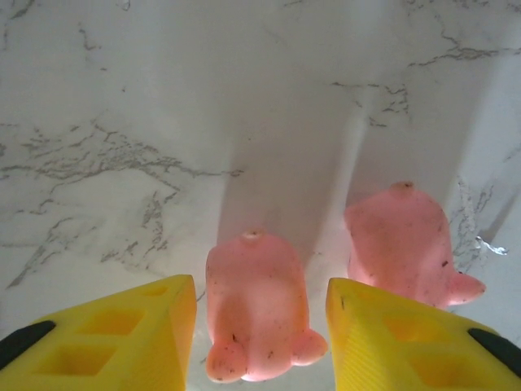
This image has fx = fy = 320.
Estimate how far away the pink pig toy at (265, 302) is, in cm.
9.0
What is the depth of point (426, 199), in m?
0.09
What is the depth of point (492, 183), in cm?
11.8
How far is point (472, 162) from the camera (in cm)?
11.5
